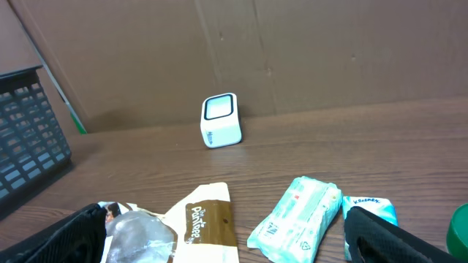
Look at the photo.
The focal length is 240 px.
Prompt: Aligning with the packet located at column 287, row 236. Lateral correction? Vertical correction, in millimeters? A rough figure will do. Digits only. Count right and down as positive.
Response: 63, 154

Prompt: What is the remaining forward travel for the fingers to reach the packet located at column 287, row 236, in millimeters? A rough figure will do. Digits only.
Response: 126

